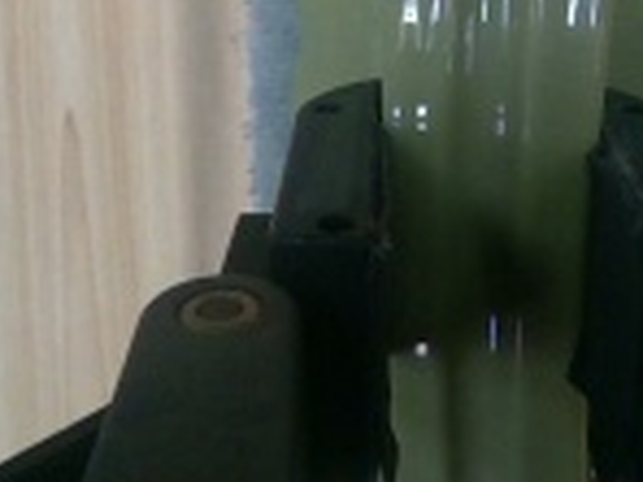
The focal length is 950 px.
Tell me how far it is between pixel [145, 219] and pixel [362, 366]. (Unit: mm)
150
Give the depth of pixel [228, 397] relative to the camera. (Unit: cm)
6.6
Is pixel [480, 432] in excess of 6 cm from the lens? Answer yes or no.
yes
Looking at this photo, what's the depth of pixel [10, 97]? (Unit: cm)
23.7
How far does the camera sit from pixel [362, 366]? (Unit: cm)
8.0
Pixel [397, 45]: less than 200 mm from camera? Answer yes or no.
yes
